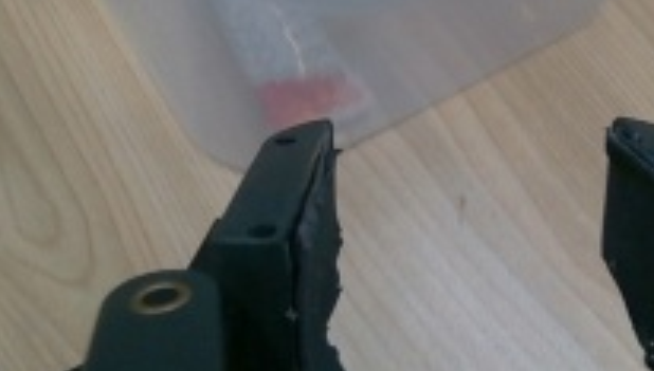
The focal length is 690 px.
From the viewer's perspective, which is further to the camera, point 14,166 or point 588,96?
point 588,96

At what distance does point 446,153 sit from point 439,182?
1.1 cm

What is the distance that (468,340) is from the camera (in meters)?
0.200

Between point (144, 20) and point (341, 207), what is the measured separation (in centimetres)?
8.5

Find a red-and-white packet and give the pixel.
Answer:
(284, 61)

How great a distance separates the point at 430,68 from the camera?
0.679ft

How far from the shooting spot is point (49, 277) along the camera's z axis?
7.38 inches

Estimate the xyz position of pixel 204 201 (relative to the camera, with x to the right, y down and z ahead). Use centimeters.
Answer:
(-3.4, 0.4, 20.2)

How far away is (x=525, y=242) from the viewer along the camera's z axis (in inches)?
8.46

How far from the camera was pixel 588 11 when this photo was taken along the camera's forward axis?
0.800 ft

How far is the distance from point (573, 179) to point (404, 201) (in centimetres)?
6.1

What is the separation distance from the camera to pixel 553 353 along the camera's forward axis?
203mm

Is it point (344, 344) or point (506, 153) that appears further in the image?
point (506, 153)

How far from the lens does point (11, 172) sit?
196 mm

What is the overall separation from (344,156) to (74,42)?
0.286 ft

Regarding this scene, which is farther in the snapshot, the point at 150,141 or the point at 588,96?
the point at 588,96

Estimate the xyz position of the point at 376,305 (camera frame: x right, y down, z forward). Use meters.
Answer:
(0.015, 0.034, 0.200)

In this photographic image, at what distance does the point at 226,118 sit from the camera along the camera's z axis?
0.210 m
